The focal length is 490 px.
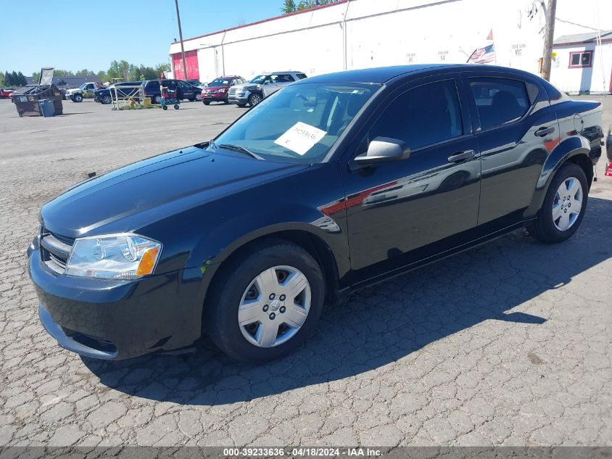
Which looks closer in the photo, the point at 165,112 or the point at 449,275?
the point at 449,275

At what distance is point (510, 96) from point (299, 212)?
96.5 inches

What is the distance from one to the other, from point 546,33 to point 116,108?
83.5ft

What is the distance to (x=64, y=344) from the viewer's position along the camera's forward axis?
2.84 m

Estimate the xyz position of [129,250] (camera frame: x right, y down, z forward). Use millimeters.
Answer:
(-950, 113, 2659)

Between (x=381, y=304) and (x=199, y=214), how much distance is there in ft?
5.77

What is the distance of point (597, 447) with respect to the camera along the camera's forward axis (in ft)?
7.76

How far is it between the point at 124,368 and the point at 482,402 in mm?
2188

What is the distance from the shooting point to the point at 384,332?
136 inches

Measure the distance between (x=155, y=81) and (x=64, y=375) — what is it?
114ft

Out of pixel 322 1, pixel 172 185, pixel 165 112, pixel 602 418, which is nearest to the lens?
pixel 602 418

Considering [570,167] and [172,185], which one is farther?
[570,167]

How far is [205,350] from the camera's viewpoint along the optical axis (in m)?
3.34

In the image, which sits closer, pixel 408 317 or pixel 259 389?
pixel 259 389

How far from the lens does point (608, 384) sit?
2.81 meters

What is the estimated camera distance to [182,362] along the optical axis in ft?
10.6

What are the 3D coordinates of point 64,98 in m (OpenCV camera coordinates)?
(-24.83, -13.44, 50.89)

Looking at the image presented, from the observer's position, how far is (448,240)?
3.85 metres

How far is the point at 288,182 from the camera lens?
307 cm

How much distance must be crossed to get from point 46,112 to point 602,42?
2878 centimetres

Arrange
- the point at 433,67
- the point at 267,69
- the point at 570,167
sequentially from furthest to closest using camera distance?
the point at 267,69 → the point at 570,167 → the point at 433,67

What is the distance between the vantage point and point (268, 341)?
10.1ft

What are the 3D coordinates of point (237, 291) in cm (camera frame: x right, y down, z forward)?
(-39, 36, 283)
